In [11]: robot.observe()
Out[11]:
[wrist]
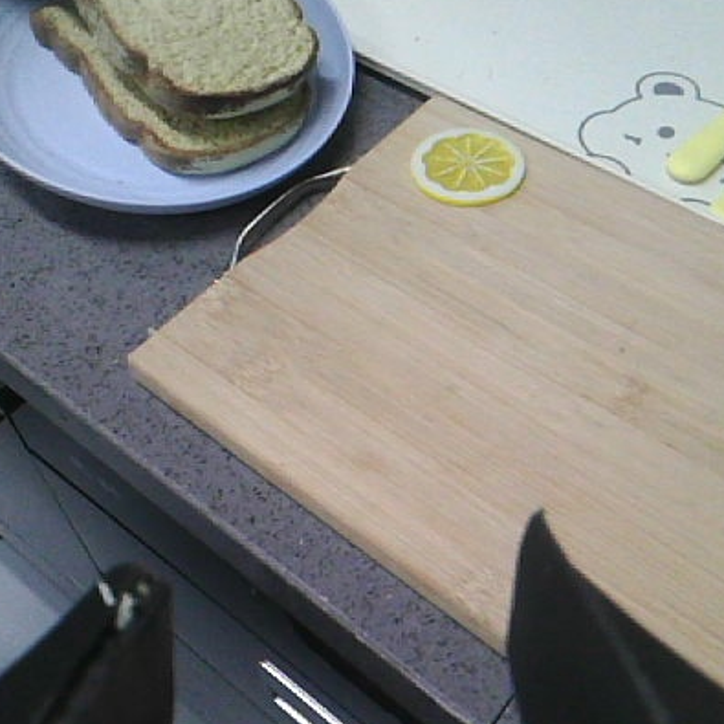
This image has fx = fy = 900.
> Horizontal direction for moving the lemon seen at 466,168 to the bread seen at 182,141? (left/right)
left
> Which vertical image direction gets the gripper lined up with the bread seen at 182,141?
up
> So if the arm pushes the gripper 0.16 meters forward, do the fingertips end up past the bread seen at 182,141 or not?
No.
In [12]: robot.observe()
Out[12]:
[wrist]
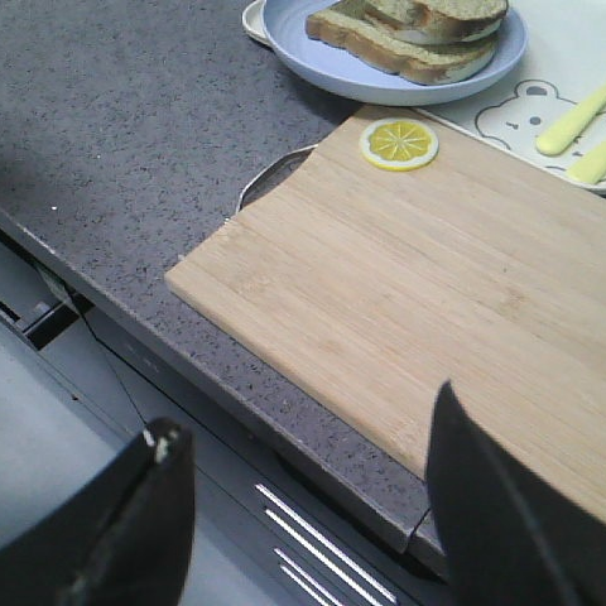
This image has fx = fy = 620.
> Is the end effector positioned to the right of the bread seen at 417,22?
No.
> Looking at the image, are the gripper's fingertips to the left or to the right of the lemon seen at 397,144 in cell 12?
left
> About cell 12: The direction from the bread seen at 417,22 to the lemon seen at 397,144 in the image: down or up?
down
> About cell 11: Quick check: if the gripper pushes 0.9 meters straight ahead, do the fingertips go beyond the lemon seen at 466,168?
Yes.
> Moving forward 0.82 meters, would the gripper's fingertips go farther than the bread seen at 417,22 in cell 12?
Yes.
